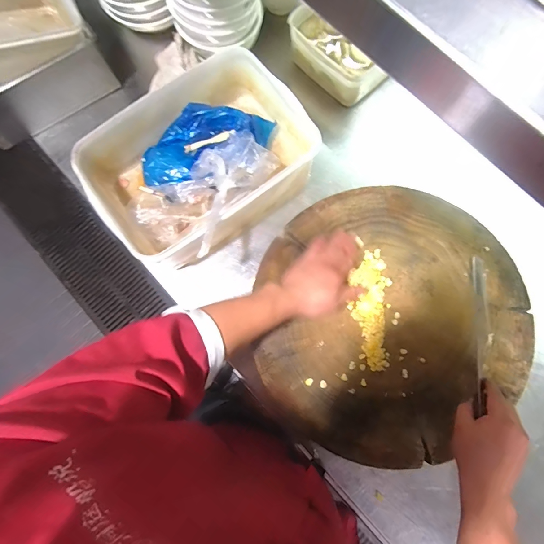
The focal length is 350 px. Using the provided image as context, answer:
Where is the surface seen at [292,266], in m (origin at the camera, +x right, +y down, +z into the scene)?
(0.035, -0.008, 0.571)

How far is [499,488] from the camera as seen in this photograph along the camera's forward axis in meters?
0.384

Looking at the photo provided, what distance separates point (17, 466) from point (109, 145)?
57.3 cm

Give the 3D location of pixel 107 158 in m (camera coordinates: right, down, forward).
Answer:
(-0.304, -0.209, 0.667)

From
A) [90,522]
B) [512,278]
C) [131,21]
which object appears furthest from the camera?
[131,21]

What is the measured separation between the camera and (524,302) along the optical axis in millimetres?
558

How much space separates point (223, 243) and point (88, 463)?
0.492 metres

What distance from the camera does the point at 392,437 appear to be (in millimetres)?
504

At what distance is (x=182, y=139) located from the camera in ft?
2.174

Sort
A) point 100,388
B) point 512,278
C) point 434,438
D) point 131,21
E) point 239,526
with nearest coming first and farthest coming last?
point 239,526
point 100,388
point 434,438
point 512,278
point 131,21

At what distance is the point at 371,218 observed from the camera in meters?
0.607

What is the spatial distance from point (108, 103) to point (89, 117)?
0.173 feet

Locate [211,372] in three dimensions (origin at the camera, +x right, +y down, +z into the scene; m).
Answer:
(-0.076, 0.128, 0.439)

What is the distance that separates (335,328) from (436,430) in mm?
221

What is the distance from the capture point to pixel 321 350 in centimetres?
55.8

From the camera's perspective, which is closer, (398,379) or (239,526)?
(239,526)

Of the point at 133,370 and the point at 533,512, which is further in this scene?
the point at 533,512

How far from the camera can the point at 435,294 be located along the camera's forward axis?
58.1 centimetres

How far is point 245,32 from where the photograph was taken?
0.702 m

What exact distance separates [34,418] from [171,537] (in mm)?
133

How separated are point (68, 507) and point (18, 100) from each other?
0.745m

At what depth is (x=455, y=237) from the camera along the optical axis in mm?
589
